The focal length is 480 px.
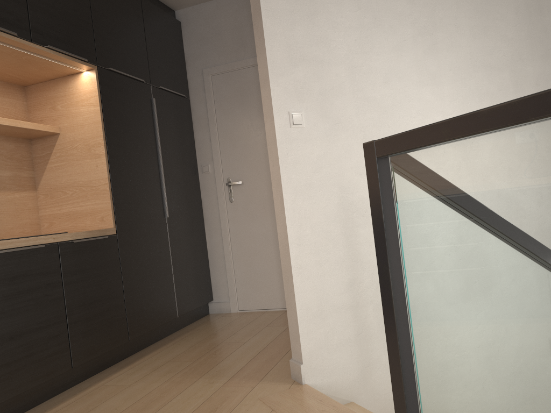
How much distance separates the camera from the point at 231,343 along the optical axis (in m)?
3.14

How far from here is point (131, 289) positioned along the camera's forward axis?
3143 millimetres

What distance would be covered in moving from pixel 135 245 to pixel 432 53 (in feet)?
7.32

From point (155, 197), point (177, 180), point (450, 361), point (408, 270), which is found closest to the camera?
point (450, 361)

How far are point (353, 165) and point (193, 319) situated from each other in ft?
7.05

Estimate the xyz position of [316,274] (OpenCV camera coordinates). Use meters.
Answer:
(0.20, 0.33, 2.33)

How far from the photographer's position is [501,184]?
99 centimetres

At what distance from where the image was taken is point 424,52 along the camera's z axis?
2.72 metres

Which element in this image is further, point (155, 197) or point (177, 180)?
point (177, 180)

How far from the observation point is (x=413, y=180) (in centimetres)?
123

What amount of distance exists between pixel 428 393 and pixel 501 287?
0.41m

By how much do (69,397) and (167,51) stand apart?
271 cm

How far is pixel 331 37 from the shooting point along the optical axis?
2.45 m

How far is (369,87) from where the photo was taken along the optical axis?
2.54m

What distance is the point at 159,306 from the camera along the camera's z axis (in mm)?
3418

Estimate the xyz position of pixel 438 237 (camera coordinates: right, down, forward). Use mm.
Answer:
(399, 77, 1166)

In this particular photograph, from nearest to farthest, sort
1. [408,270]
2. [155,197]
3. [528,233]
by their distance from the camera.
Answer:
[528,233] → [408,270] → [155,197]

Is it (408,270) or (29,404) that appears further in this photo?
(29,404)

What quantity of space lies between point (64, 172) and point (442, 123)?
273 centimetres

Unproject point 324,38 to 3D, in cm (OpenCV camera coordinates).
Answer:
(25, -85, 243)

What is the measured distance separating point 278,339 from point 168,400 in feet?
3.28

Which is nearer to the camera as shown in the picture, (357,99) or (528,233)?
(528,233)

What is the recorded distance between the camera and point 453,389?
1.17 m
